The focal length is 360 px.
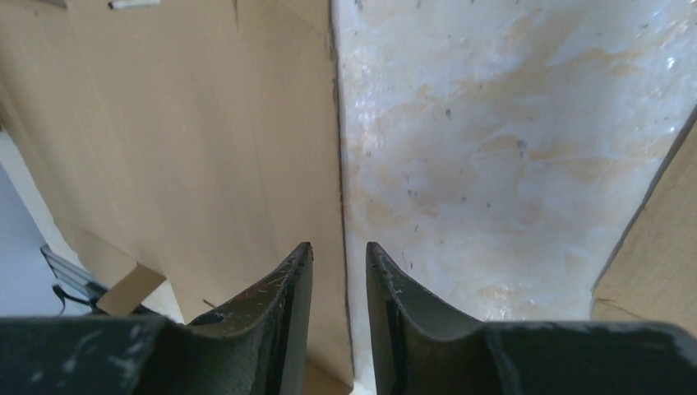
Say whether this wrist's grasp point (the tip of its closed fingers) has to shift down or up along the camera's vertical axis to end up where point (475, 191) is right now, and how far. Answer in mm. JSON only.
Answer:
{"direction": "up", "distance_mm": 24}

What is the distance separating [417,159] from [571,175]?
0.191ft

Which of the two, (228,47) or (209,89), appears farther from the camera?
(209,89)

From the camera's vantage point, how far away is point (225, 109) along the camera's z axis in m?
0.21

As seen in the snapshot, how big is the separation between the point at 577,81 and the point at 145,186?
0.33m

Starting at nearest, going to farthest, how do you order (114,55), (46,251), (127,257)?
(114,55) < (127,257) < (46,251)

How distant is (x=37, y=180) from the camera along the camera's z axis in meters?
0.50

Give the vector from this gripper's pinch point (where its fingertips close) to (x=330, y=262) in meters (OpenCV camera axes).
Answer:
(-0.007, 0.018, 0.068)

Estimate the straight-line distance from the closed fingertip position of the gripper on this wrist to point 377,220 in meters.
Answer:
0.04

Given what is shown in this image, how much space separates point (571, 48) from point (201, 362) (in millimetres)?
128

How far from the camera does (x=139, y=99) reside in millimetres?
260

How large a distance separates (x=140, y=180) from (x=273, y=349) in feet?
1.01

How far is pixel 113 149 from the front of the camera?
1.055ft

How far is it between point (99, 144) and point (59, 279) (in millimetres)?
557

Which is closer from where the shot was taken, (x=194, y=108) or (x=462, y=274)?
(x=462, y=274)

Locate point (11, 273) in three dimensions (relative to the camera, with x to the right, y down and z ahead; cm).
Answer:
(-63.5, 13.8, 66.1)

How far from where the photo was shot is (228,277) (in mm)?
301

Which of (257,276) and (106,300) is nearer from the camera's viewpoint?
(257,276)

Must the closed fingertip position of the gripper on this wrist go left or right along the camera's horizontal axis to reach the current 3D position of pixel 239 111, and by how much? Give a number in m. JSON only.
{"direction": "left", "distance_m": 0.059}

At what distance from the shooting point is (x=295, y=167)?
199 mm

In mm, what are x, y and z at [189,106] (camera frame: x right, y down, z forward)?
(-104, -61, 230)

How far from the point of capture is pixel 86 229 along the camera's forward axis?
47.2 centimetres

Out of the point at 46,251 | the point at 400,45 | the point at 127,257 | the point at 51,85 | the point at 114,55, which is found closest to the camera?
the point at 400,45

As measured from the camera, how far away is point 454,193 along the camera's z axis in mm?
153

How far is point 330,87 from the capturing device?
16.4 centimetres

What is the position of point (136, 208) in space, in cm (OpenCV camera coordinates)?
(-20.8, 0.8, 34.6)

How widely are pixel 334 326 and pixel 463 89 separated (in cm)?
17.7
